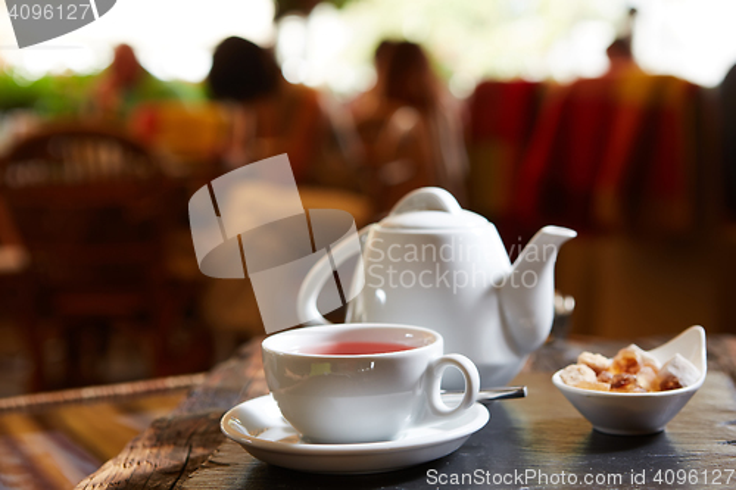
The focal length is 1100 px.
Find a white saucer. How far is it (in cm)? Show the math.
Pixel: (343, 459)
Opposite edges: (223, 430), (482, 427)
Size in pixels = sqrt((482 - 223)**2 + (430 - 427)**2) = 259 px
Actual size ~ 14.6 cm
Distance from the camera = focal length * actual size / size in pixels = 1100 * 14.6 / 259 = 62.0 cm
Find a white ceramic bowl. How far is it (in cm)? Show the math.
Pixel: (641, 403)
Opposite edges: (589, 420), (705, 359)
Size in pixels = sqrt((705 - 589)**2 + (420 - 359)**2) = 131 px
Actual size ~ 8.2 cm
Distance from the camera = focal length * actual size / size in pixels = 1100 * 8.2 / 131 = 68.9 cm
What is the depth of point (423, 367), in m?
0.641
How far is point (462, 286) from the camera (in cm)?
75.3
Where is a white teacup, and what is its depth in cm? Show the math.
Pixel: (361, 380)
Opposite edges: (267, 380), (479, 380)
Size in pixels = 479 - 267 = 212 px
Actual size ~ 12.3 cm
Distance from the camera = focal length * actual size / size in pixels = 1100 * 12.3 / 212 = 63.8 cm
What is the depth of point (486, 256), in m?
0.761
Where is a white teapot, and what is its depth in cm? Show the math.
Pixel: (451, 281)
Opposite edges: (333, 252), (551, 311)
Size in pixels = sqrt((551 - 333)**2 + (311 - 252)**2) = 226 px
Actual size ~ 15.6 cm
Distance from the camera = focal length * actual size / size in pixels = 1100 * 15.6 / 226 = 75.9 cm
